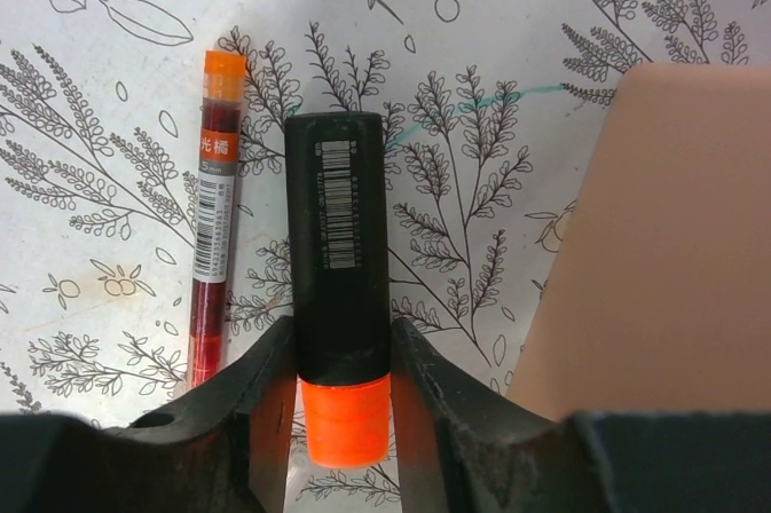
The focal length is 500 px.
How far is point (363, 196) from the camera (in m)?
0.123
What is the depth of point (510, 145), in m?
0.134
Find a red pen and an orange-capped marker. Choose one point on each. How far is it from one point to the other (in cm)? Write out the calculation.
Red pen: pixel (225, 68), depth ~ 11.5 cm
Orange-capped marker: pixel (332, 140), depth ~ 11.9 cm
Offset in the image plane ~ 2.9 cm
Depth offset = 11.9 - 11.5 = 0.4 cm
Total distance = sqrt(offset in the image plane**2 + depth offset**2) = sqrt(2.9**2 + 0.4**2) = 2.9 cm
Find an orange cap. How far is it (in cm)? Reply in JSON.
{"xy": [346, 409], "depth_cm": 14.2}
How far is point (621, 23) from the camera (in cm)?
12.3
